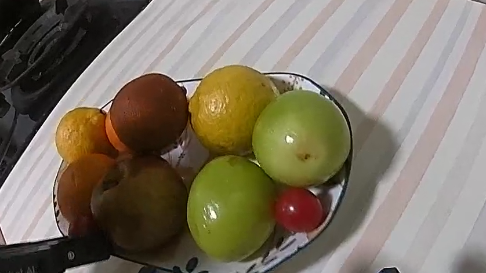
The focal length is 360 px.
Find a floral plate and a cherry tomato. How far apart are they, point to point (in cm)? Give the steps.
Floral plate: at (181, 257), depth ≈ 22.9 cm
Cherry tomato: at (297, 210), depth ≈ 19.1 cm
Offset in the image plane ≈ 8.1 cm
Depth offset = 22.9 − 19.1 = 3.8 cm
Total distance = √(offset in the image plane² + depth offset²) = √(8.1² + 3.8²) = 8.9 cm
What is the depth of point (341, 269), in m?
0.208
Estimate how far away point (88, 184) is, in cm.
24.4
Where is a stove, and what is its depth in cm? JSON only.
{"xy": [62, 35], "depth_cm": 46.0}
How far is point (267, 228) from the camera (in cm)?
19.9
